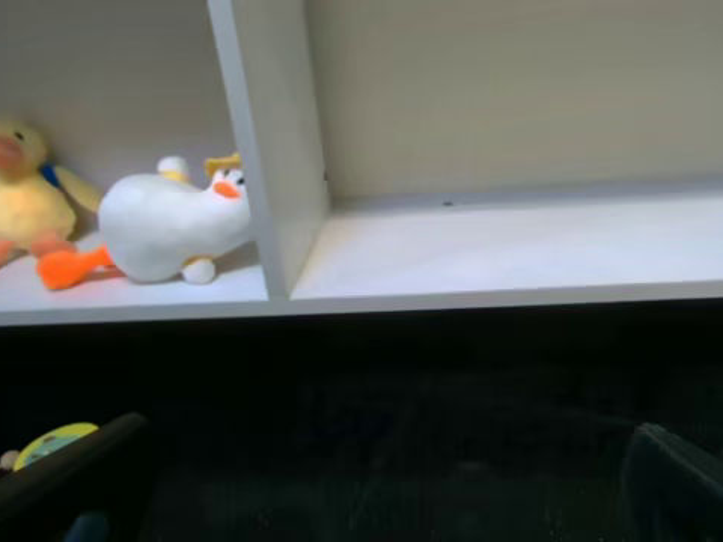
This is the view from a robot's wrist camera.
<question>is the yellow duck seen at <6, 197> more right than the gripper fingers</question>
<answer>No.</answer>
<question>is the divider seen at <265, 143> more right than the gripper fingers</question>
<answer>No.</answer>
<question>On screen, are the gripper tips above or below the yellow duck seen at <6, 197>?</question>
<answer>Below.</answer>
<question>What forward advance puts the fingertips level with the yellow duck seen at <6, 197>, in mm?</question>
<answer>Approx. 306 millimeters.</answer>
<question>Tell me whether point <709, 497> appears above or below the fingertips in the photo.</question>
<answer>Below.</answer>
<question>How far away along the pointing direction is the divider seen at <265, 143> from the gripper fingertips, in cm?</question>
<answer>Approx. 22.5 centimeters.</answer>
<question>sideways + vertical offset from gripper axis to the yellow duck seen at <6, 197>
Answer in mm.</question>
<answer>Left 322 millimeters / down 61 millimeters.</answer>
